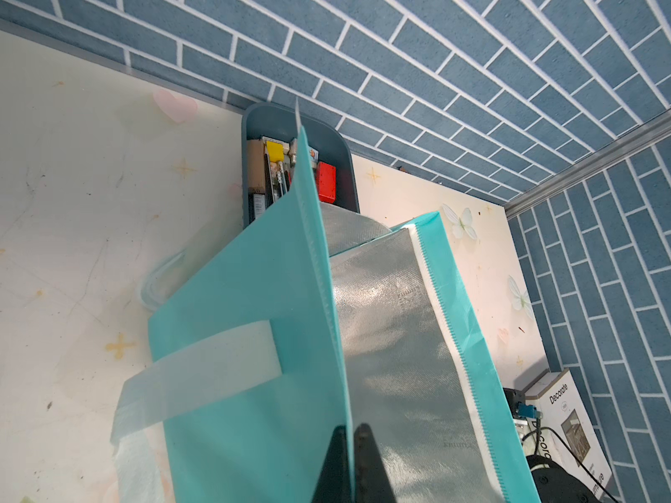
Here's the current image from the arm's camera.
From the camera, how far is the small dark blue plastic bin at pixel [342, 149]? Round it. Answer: 47 centimeters
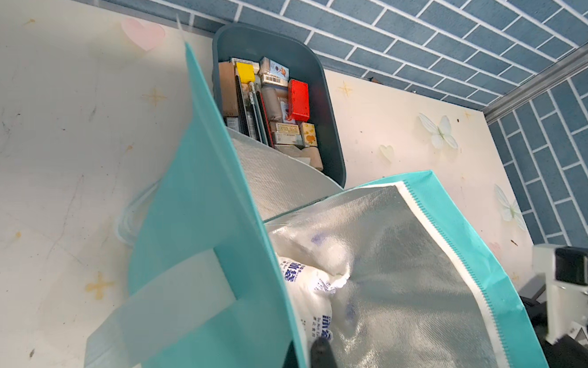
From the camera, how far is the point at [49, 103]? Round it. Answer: 34 centimeters
